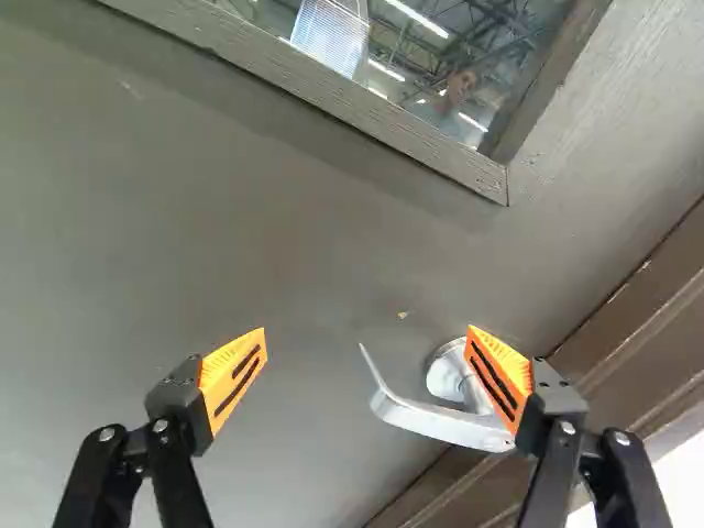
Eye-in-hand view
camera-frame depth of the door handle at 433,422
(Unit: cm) I'd estimate 18.6 cm.
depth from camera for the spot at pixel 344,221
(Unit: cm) Its depth is about 18.7 cm.
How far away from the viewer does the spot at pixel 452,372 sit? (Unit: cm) Looks like 24.5 cm.
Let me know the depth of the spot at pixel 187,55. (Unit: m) Its depth is about 0.141 m.
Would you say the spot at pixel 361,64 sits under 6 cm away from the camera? No.
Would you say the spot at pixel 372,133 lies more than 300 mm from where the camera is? No.
